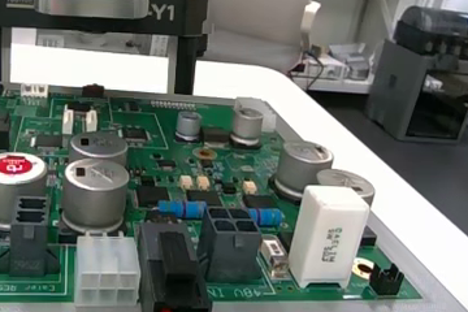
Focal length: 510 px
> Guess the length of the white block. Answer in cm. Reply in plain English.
2.6cm end to end.
